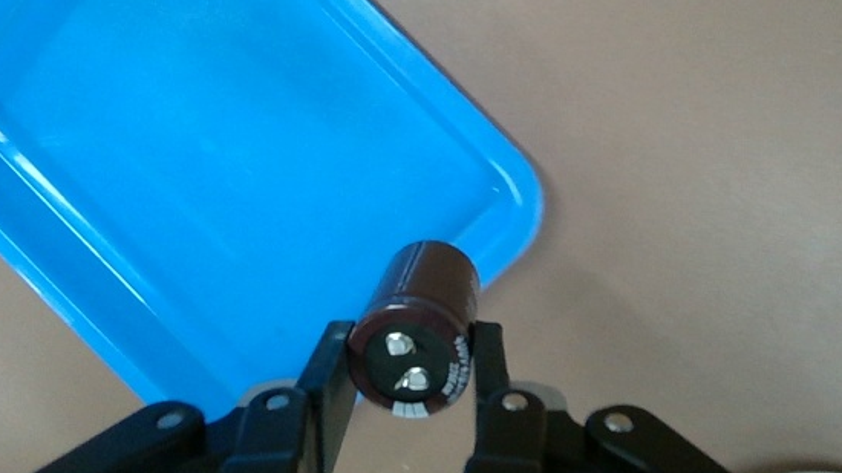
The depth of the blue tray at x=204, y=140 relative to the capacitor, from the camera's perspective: farther.
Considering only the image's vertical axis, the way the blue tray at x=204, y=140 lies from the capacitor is up.
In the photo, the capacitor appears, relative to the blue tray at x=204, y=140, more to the right.
